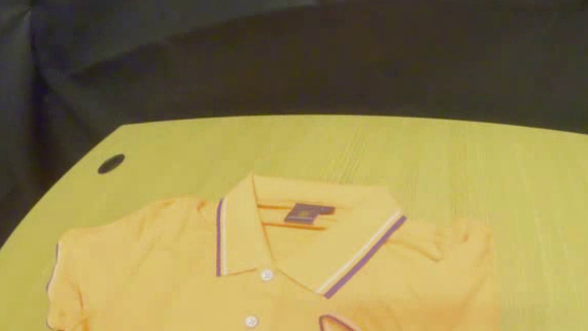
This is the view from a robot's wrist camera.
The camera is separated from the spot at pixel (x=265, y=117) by 20 inches.
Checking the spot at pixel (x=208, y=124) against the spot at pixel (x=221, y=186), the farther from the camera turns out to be the spot at pixel (x=208, y=124).
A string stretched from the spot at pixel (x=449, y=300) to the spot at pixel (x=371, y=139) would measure 10 inches.
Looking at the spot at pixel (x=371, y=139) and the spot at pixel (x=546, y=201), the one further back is the spot at pixel (x=371, y=139).
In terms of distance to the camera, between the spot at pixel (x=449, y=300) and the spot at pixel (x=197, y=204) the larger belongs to the spot at pixel (x=197, y=204).
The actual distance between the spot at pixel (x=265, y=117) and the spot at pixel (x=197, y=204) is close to 9 inches.
